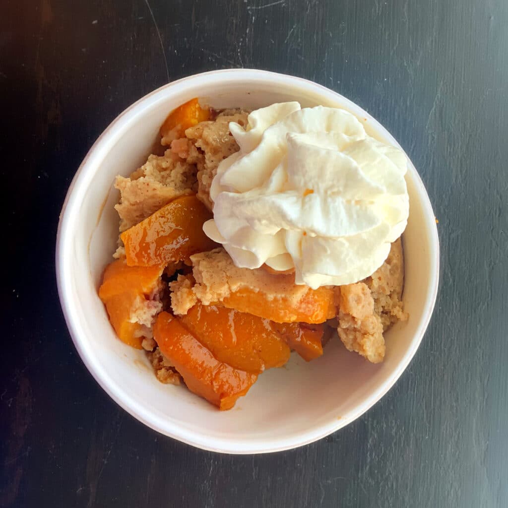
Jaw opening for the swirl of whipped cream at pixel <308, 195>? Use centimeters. approx. 5.6 centimeters
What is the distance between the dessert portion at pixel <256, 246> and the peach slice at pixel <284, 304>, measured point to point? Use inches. approx. 0.9 inches
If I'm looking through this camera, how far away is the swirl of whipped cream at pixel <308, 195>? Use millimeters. approx. 200 millimeters
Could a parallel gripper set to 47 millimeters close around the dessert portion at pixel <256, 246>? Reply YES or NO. NO
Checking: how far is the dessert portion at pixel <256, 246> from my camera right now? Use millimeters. approx. 207 millimeters
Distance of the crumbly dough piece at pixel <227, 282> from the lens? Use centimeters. approx. 21.8 centimeters
